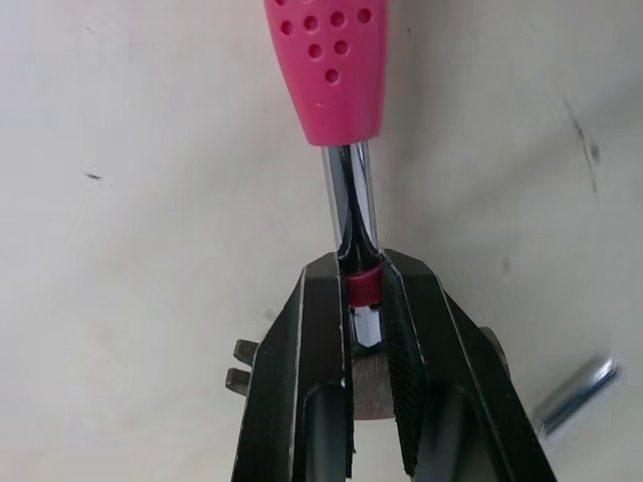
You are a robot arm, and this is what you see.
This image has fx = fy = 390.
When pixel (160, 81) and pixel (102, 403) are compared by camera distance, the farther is pixel (102, 403).
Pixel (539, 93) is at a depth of 10.0 cm.
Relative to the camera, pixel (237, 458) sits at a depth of 5.3 cm.
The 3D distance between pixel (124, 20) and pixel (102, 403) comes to 11.5 cm.
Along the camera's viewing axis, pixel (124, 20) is 8.9 cm out.
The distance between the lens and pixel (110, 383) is 12.6 cm.
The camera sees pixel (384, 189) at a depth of 10.6 cm.
